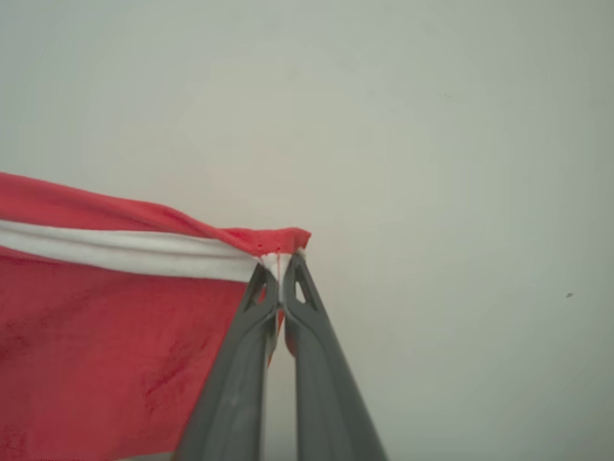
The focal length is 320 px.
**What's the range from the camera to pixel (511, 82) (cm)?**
35 cm

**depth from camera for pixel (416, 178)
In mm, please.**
379 mm

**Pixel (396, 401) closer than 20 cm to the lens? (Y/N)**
N

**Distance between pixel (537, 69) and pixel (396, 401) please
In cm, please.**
44 cm

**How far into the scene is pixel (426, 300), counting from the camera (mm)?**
396 mm

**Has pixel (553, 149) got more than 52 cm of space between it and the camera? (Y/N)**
N

